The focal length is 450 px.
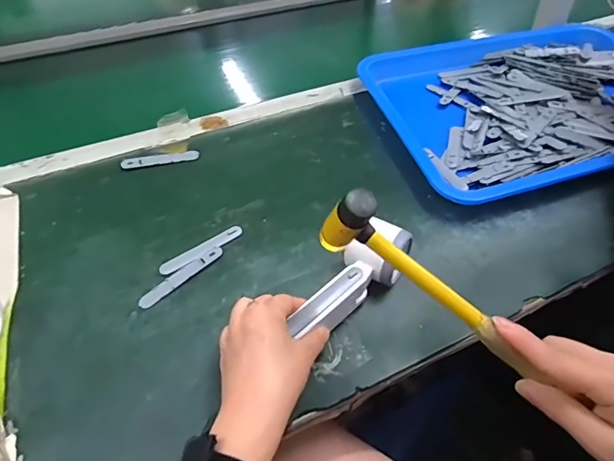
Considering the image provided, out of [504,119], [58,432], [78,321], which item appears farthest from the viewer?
[504,119]

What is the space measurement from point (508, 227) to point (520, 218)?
2.4cm

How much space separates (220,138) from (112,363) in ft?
1.049

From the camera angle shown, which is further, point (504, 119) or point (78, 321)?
point (504, 119)

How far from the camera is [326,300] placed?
16.35 inches

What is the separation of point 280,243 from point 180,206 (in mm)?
137

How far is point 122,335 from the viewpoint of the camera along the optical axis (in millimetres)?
452

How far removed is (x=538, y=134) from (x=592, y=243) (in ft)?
0.533

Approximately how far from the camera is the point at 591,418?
11.26 inches

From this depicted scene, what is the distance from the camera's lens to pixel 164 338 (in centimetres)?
44.9

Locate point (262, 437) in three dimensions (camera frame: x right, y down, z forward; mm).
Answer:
(-28, 133, 313)

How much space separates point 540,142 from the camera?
56.8 centimetres

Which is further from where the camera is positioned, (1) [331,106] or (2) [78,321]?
(1) [331,106]

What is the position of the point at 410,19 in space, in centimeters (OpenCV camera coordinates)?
(47.1, -96.2, 194.7)

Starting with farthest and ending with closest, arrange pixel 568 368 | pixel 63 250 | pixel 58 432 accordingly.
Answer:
pixel 63 250 → pixel 58 432 → pixel 568 368

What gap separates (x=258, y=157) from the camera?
603mm

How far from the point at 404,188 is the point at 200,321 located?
0.285 metres

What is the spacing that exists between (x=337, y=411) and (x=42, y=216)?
0.403 metres

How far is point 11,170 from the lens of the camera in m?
0.596

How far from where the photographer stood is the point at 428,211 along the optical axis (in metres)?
0.536

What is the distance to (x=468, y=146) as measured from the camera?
59.0cm

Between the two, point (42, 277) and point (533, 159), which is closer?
point (42, 277)

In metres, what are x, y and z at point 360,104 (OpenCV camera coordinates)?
(0.082, -0.195, 0.676)
